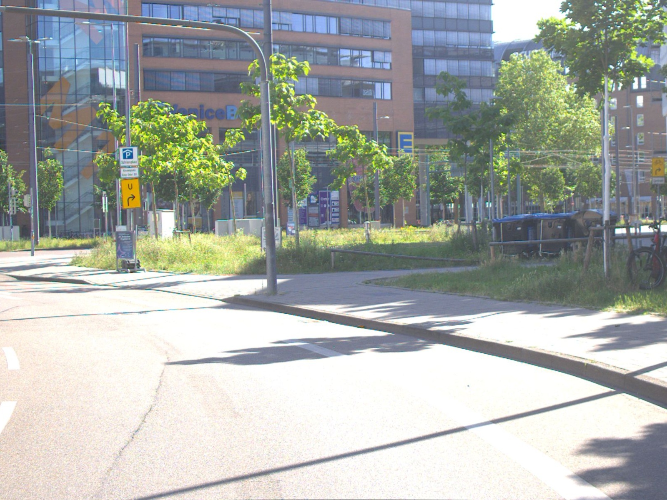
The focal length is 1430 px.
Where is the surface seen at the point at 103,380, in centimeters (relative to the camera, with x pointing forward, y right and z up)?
(1405, -226, -128)

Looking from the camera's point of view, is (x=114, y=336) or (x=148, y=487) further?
(x=114, y=336)

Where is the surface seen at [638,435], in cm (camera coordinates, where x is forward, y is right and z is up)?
(1001, 214, -129)

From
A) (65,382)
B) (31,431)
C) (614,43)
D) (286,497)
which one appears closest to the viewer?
(286,497)

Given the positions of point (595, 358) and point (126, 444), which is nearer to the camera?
point (126, 444)

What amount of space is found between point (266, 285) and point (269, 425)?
21134 mm

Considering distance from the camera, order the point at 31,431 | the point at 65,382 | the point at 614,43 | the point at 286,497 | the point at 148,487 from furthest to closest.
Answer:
the point at 614,43, the point at 65,382, the point at 31,431, the point at 148,487, the point at 286,497

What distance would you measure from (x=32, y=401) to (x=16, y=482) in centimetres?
406

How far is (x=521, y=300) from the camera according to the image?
22774 millimetres

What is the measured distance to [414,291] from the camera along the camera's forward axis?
26347mm

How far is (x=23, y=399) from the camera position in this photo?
40.9ft

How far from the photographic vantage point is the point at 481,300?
23551 mm

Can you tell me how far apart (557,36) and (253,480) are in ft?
55.7

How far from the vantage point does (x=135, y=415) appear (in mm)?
11263

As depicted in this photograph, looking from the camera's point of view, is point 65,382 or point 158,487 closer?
point 158,487

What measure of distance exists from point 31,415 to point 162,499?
3.95 meters

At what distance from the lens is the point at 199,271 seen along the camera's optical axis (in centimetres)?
3999

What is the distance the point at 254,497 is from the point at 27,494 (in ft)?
4.21

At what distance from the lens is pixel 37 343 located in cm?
1845

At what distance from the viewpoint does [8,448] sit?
9.67 meters

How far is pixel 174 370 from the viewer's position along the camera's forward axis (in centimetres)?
1501

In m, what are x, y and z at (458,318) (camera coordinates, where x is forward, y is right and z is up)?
(20.18, 1.77, -0.96)

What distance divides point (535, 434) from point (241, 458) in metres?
2.18
